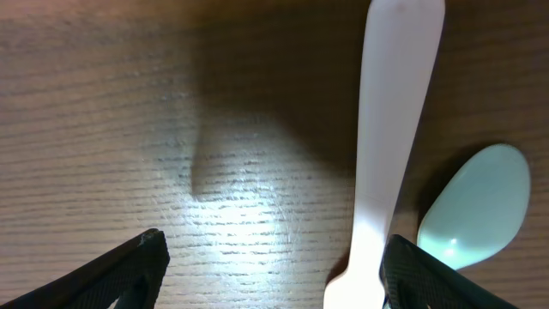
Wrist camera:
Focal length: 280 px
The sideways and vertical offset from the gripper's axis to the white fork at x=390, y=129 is 4.1cm right and 3.9cm up.
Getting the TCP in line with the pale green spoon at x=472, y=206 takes 7.4cm right and 1.1cm up.
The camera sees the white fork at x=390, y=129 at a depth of 9.6cm.
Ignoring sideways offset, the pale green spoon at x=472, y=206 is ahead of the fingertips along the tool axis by 1.3cm.
